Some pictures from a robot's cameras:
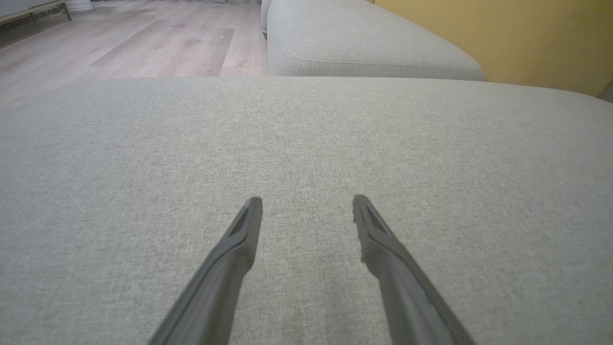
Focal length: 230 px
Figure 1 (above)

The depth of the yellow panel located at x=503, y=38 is 603 millimetres.
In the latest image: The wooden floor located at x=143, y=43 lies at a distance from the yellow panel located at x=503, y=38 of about 2001 millimetres.
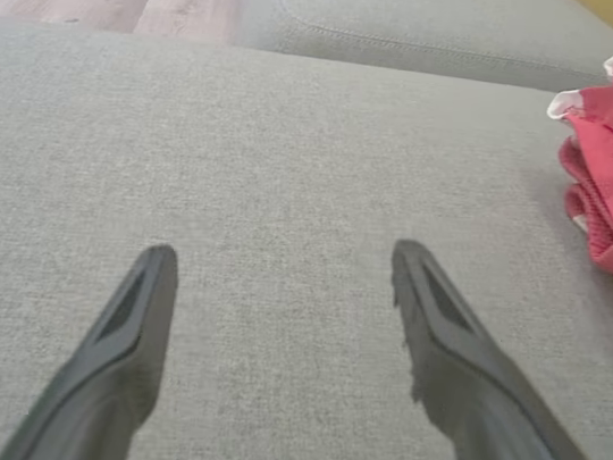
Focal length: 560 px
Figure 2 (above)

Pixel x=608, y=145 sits 284 millimetres from the camera.
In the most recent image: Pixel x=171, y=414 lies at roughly 191 millimetres from the camera.
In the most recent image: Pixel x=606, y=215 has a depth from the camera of 271 millimetres.
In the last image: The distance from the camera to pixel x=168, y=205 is 265 millimetres.
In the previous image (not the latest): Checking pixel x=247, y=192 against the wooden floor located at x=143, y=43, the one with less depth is pixel x=247, y=192.
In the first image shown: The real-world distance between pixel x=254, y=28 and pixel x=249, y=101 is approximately 2228 millimetres.
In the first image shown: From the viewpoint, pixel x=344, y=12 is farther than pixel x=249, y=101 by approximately 541 millimetres.
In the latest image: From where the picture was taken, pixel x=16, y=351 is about 196 millimetres away.
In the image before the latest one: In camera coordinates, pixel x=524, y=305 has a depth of 127 millimetres.
